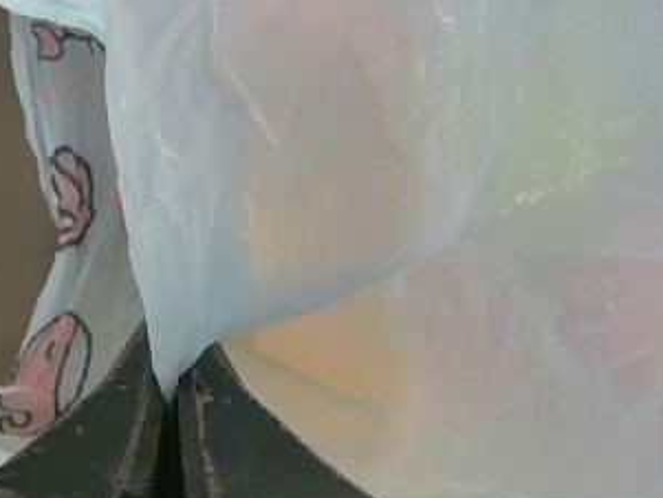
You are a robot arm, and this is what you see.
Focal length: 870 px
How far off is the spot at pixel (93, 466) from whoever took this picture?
8.6 cm
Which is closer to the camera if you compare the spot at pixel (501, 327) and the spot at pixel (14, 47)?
the spot at pixel (501, 327)
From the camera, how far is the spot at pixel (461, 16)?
30.9 cm
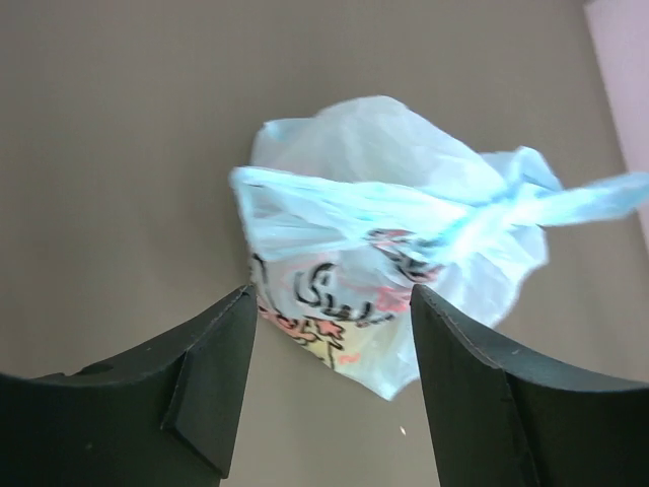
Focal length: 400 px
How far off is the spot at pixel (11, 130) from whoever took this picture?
31.6 cm
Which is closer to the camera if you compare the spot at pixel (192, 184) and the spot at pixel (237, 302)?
the spot at pixel (237, 302)
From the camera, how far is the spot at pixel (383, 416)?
42.6 cm
